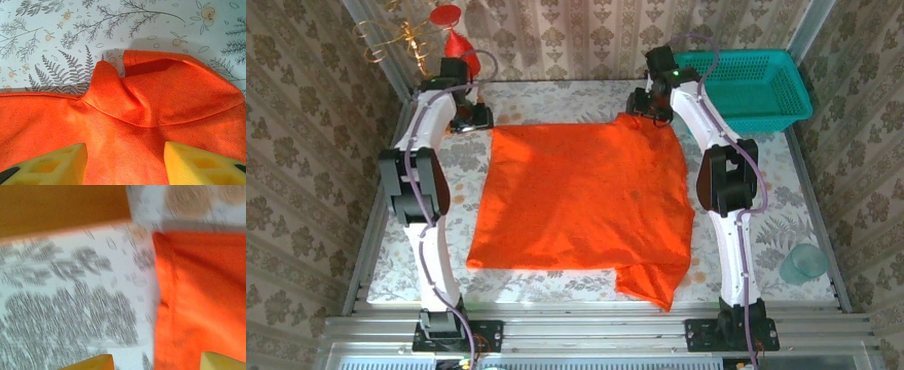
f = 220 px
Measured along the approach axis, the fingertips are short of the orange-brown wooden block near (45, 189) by 0.10 meters.
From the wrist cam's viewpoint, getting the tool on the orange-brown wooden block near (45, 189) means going up.
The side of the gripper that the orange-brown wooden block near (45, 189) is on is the left.
